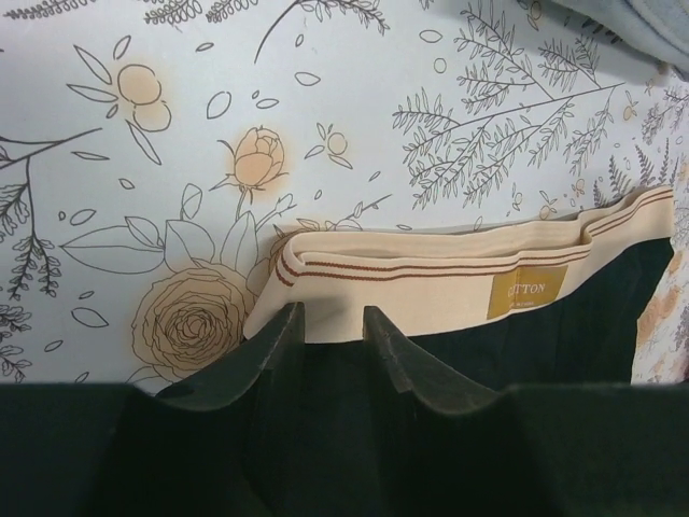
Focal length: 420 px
The point at x=280, y=137 lies at roughly 13.5 cm from the camera.
The point at x=421, y=125 lies at roughly 16.4 cm from the camera.
The point at x=678, y=234 lies at roughly 33.4 cm from the camera.
The point at x=227, y=100 lies at roughly 12.3 cm from the camera.
